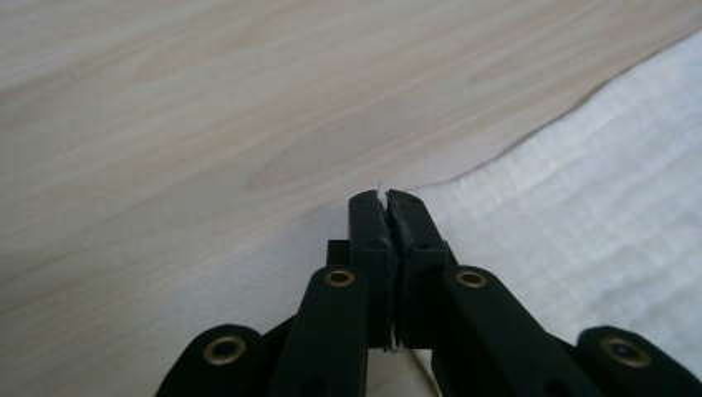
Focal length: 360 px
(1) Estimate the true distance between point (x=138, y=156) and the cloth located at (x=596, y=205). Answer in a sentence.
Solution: Point (x=138, y=156) and the cloth located at (x=596, y=205) sit about 16.8 cm from each other.
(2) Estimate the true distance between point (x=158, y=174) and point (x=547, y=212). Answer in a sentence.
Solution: Point (x=158, y=174) and point (x=547, y=212) sit about 14.0 cm from each other.
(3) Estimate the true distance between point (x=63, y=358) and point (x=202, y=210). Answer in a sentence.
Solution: Point (x=63, y=358) and point (x=202, y=210) sit about 5.8 cm from each other.
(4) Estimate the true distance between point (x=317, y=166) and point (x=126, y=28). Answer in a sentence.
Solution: Point (x=317, y=166) and point (x=126, y=28) sit about 11.2 cm from each other.
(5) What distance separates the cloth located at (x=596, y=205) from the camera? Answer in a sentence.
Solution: Looking through the camera, the cloth located at (x=596, y=205) is about 12.8 cm away.
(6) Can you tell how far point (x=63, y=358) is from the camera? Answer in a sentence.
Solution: From the lens, point (x=63, y=358) is about 10.5 cm away.
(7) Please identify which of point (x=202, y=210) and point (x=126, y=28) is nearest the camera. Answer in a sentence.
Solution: Between point (x=202, y=210) and point (x=126, y=28), the lens is nearest to point (x=202, y=210).
